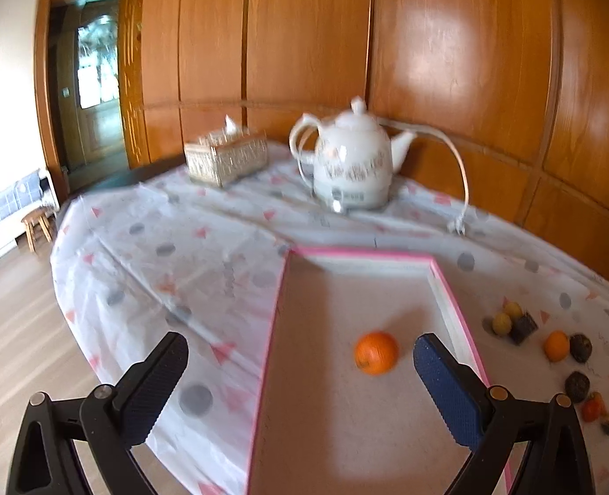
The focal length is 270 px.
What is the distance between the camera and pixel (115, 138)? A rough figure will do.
It's 300 centimetres away.

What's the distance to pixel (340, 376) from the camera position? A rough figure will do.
Estimated at 21 centimetres.

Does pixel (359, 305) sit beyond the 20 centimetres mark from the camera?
yes

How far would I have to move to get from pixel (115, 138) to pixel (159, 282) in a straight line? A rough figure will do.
It comes to 408 centimetres.

